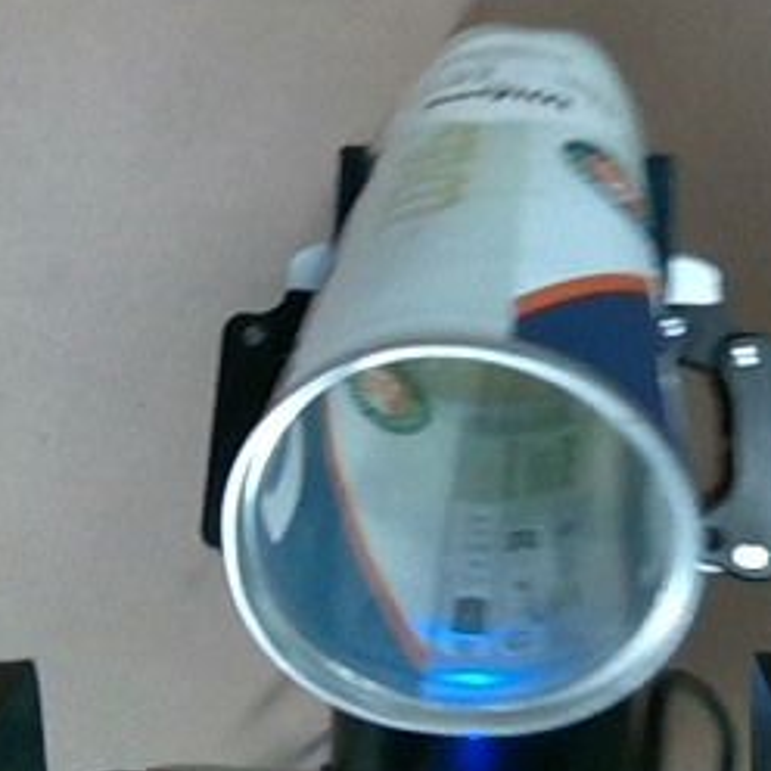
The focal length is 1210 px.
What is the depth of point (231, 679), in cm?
48.9
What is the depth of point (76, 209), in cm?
40.0
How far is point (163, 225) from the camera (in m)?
0.400
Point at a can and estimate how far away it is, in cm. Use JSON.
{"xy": [458, 514], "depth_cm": 23.1}
